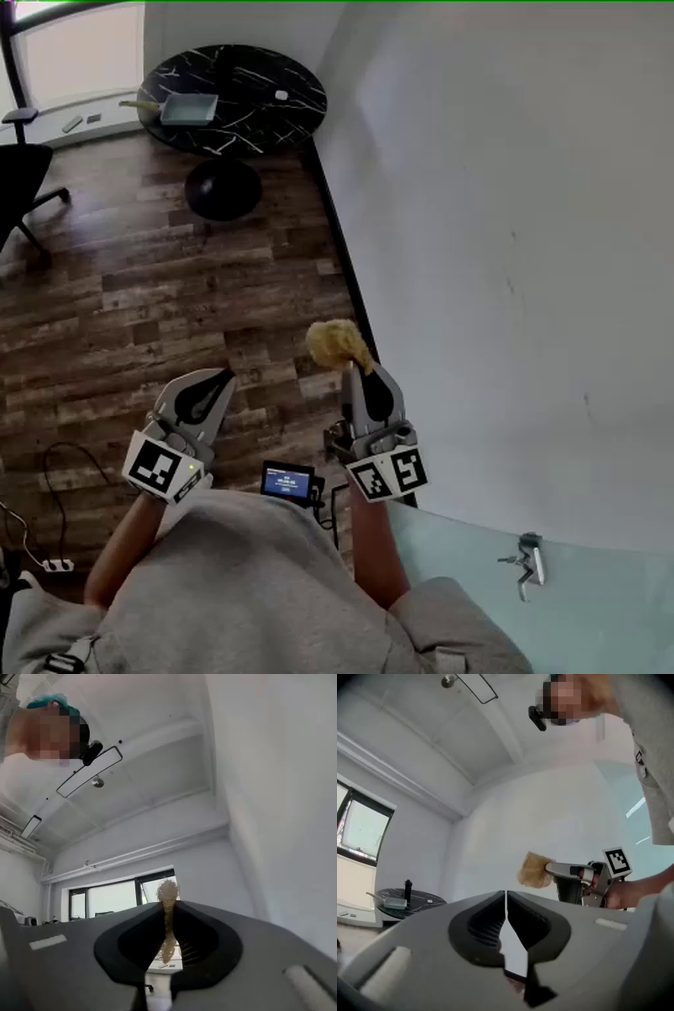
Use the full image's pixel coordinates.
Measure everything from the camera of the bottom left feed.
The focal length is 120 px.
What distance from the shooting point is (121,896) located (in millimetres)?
2559

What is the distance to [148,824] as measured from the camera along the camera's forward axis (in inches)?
92.83

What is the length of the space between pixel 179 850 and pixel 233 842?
0.91 metres

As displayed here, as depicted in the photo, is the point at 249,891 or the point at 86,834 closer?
the point at 249,891

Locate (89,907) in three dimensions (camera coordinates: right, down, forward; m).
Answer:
(-2.285, 1.870, 2.767)

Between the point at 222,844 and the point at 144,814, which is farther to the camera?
the point at 144,814

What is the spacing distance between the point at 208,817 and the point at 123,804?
5.923ft

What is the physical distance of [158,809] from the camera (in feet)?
8.01

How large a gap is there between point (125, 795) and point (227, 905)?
2.71 m

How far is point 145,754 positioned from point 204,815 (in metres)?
1.46

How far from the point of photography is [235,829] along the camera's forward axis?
4.678 ft

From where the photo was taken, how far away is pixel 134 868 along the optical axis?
229.0 centimetres

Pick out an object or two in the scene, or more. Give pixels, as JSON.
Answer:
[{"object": "scrubber", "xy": [167, 897]}]

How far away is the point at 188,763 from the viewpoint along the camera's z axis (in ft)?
6.18

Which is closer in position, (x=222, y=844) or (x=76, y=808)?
(x=222, y=844)

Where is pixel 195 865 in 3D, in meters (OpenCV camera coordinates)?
(0.442, 0.378, 1.888)

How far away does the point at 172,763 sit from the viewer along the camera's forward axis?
186.4 cm

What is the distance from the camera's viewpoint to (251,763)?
648 millimetres
